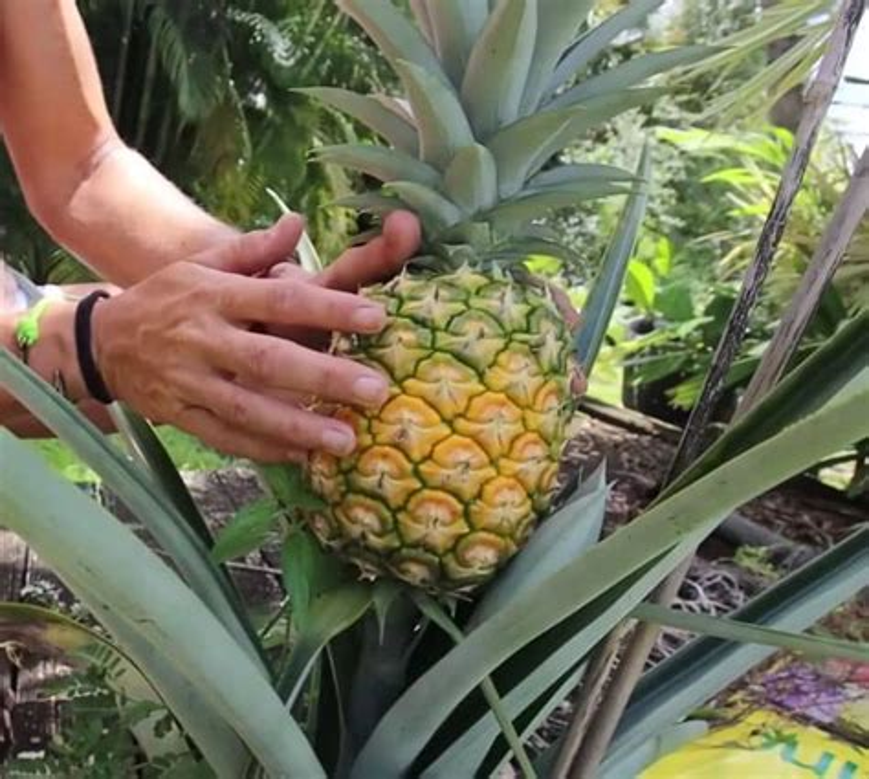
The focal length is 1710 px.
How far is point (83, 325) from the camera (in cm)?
97.9
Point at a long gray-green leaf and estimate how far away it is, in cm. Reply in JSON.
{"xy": [613, 272], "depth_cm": 102.6}
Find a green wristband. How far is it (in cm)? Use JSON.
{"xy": [30, 327], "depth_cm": 103.3}
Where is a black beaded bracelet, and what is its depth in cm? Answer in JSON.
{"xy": [88, 349], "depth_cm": 97.4}
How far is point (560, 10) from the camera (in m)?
0.942
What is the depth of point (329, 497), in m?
0.881
